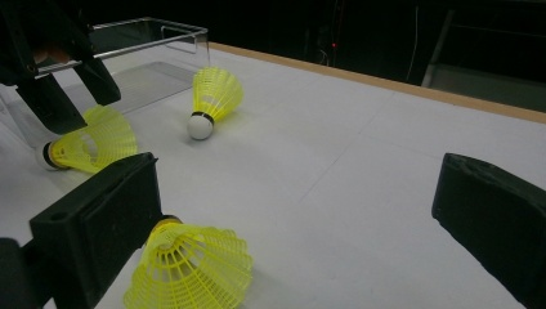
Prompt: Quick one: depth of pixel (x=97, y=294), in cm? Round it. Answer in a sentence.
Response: Pixel (x=97, y=294) has a depth from the camera of 6 cm.

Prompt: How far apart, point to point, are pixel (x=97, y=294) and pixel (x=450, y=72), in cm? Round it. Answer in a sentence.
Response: The 3D distance between pixel (x=97, y=294) and pixel (x=450, y=72) comes to 164 cm.

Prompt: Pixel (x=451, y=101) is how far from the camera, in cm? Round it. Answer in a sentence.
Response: The z-distance from the camera to pixel (x=451, y=101) is 39 cm.

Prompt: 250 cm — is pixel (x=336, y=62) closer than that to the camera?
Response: Yes.

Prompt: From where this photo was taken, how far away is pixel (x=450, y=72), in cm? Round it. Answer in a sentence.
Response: The range from the camera to pixel (x=450, y=72) is 135 cm.

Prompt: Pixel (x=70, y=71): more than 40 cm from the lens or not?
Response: No.

